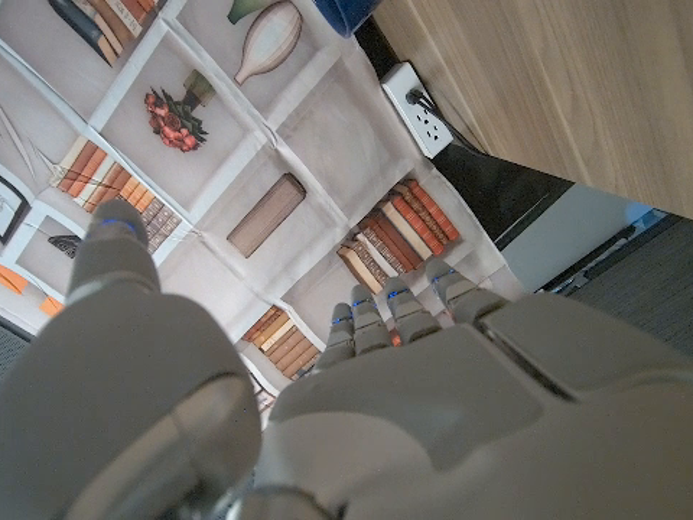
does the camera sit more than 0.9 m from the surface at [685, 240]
yes
